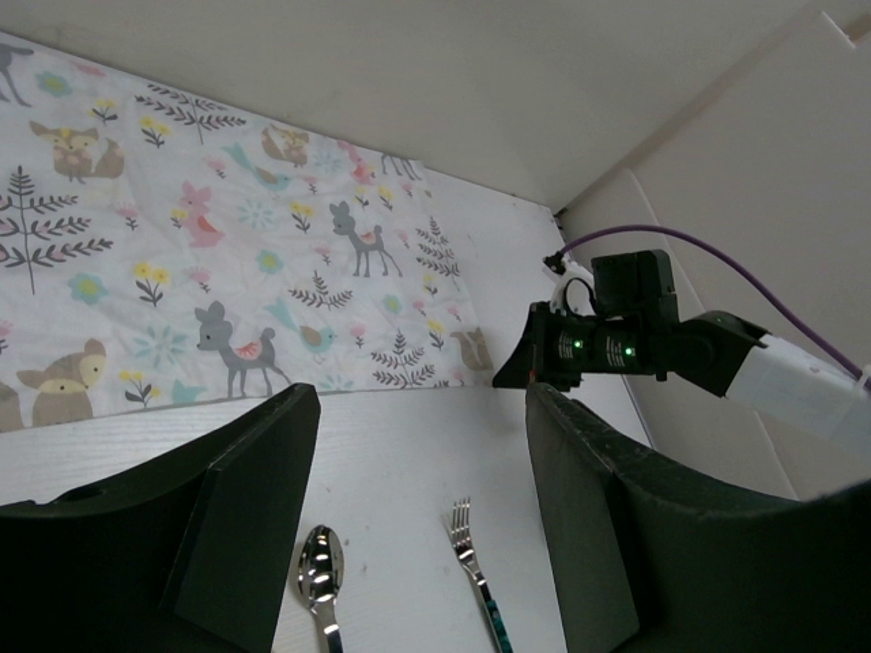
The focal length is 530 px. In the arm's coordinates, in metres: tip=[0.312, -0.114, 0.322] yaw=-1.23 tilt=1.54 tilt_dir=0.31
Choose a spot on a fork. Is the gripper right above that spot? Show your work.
Fork: pixel (460, 538)
Going straight down, the gripper lands at: (147, 585)
Error right in the image ≈ 0.269 m
Error up in the image ≈ 0.076 m
Image right, in the arm's axes = (cos(yaw), sin(yaw)) = (cos(-1.23), sin(-1.23)) = (0.334, -0.942)
Image up, in the arm's axes = (-sin(yaw), cos(yaw)) = (0.942, 0.334)
Move = error right * image right + error up * image up = 0.269 * (0.334, -0.942) + 0.076 * (0.942, 0.334) = (0.161, -0.228) m
New position = tip + move = (0.312, -0.114) + (0.161, -0.228) = (0.473, -0.342) m
Distance to move = sqrt(0.161^2 + (-0.228)^2) = 0.279 m
Lined up (within 0.02 m)? 0.279 >= 0.02, so no
